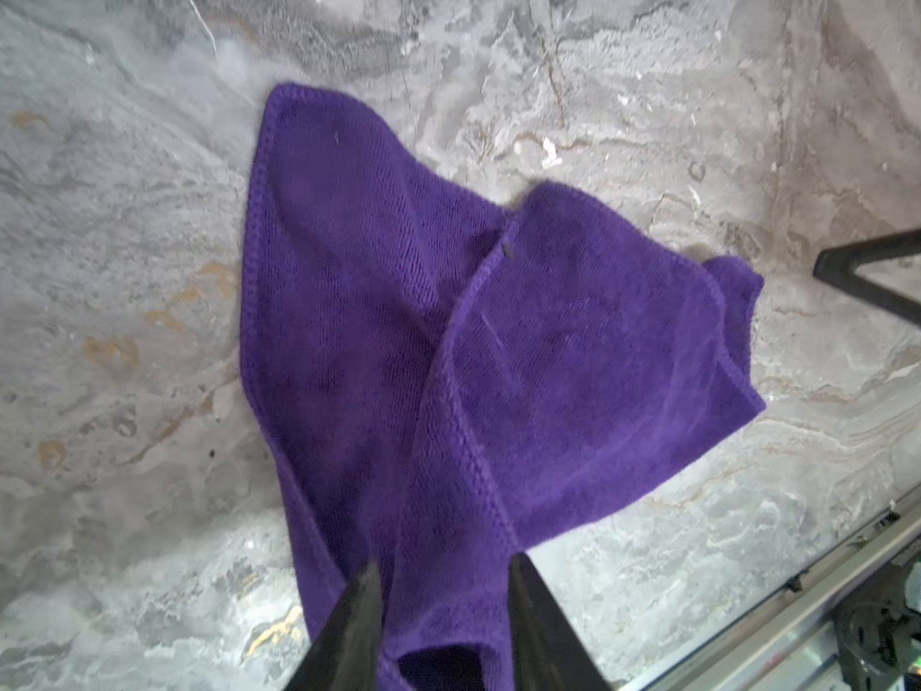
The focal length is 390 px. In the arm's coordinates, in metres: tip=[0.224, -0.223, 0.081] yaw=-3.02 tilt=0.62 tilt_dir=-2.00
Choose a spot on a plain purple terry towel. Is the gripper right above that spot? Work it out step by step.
Plain purple terry towel: pixel (525, 378)
Spot straight below the gripper: (379, 495)
Offset right in the image ≈ 0.051 m
Offset up in the image ≈ 0.045 m
Image right, in the arm's axes = (cos(yaw), sin(yaw)) = (cos(-3.02), sin(-3.02)) = (-0.993, -0.121)
Image up, in the arm's axes = (-sin(yaw), cos(yaw)) = (0.121, -0.993)
Move = offset right · image right + offset up · image up = 0.051 · (-0.993, -0.121) + 0.045 · (0.121, -0.993) = (-0.045, -0.051) m
Target = tip + move = (0.224, -0.223) + (-0.045, -0.051) = (0.179, -0.274) m
Distance to move = √((-0.045)² + (-0.051)²) = 0.068 m
Lined up (within 0.02 m)? 0.068 ≥ 0.02, so no
